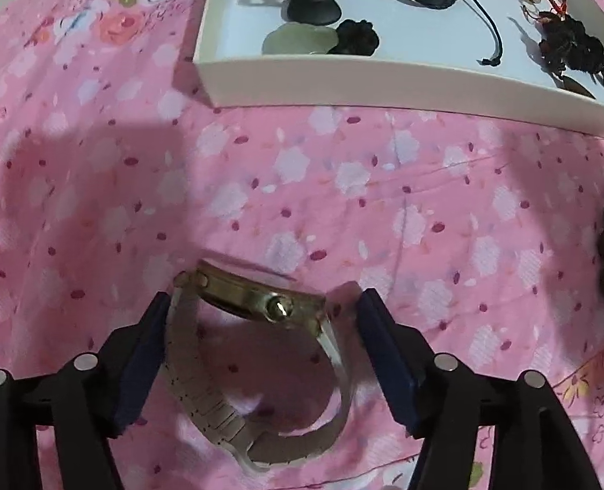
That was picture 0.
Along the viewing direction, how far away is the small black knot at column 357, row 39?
Approximately 129 mm.
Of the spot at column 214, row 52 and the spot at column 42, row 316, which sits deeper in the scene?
The spot at column 214, row 52.
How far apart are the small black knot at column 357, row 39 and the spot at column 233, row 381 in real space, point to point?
Approximately 154 mm.
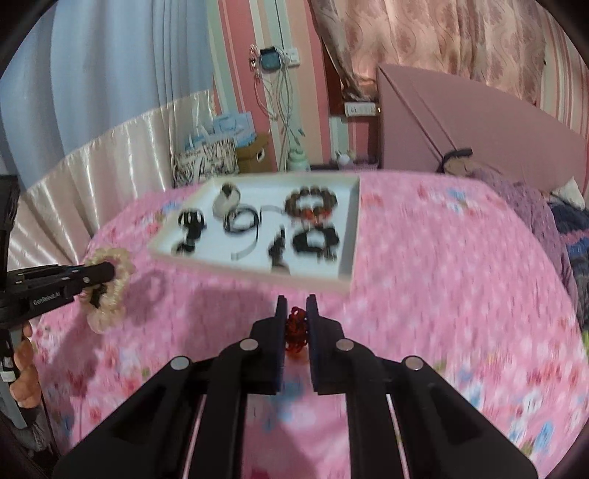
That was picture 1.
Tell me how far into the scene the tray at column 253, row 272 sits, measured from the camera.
Approximately 272 mm.
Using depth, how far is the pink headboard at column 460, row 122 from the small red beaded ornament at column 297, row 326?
Approximately 1160 mm.
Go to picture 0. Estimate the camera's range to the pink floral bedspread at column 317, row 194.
Approximately 134 mm.
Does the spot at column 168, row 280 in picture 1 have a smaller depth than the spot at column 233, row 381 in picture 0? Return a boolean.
False
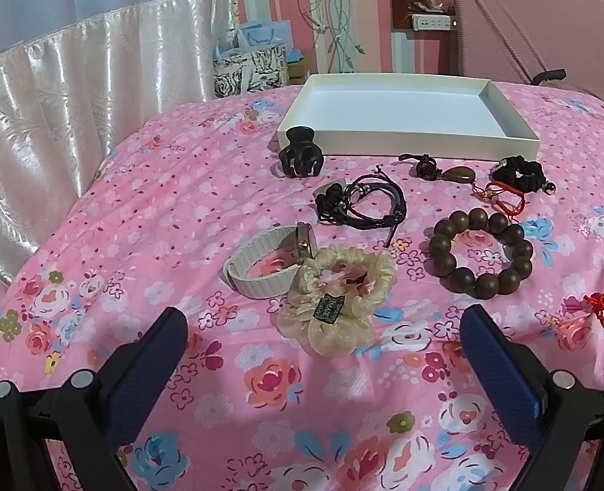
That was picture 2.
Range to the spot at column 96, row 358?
Approximately 207 mm.
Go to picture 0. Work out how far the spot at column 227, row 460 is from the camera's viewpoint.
Approximately 107 mm.
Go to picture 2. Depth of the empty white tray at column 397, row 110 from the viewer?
Approximately 464 mm.
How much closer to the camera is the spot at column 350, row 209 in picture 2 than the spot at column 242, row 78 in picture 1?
556 mm.
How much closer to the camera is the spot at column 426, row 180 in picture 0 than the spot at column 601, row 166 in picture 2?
166 mm.
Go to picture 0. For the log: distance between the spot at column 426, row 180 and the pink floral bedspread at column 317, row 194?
Approximately 49 mm.
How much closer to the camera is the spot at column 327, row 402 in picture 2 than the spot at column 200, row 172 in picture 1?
544 mm.
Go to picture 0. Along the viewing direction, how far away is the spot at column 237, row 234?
Approximately 129 mm.
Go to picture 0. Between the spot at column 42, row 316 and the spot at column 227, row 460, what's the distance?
Approximately 100 mm.
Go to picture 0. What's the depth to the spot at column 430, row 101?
Approximately 137 mm.
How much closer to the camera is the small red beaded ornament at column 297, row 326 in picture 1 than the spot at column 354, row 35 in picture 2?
923 mm.
